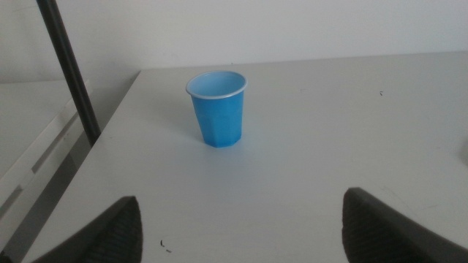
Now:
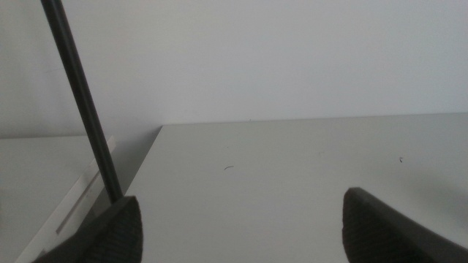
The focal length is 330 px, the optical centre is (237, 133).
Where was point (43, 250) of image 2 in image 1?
[19, 187]
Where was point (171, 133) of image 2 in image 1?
[150, 77]
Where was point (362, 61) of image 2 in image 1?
out of view
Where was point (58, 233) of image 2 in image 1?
[34, 172]
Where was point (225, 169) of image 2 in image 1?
hidden
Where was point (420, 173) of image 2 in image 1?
[400, 104]
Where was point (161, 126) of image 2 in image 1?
[140, 71]
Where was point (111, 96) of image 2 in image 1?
[85, 37]
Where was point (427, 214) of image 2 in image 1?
[406, 137]
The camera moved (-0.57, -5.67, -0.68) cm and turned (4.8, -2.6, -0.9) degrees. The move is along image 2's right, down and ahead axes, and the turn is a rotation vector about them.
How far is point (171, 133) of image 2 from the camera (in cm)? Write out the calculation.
In image 1: (150, 77)
Lens distortion: small
With the camera's turn undone = (150, 77) rotated by (-4.8, 2.6, 0.9) degrees = (167, 104)
Shift in y = 104 - 133 = -29 px
Pixels from centre = 104 - 133 = -29 px
Depth = (focal length * move down - pixels from centre * move ahead) / shift = (330 * (-5.67) - (-29) * (-0.68)) / (-29) = (-1871.1 - 19.72) / (-29) = -1890.82 / (-29) = 65.2 cm
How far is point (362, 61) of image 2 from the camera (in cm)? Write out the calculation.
In image 1: out of view, so can't triangulate
Depth by eye: about 59.2 cm
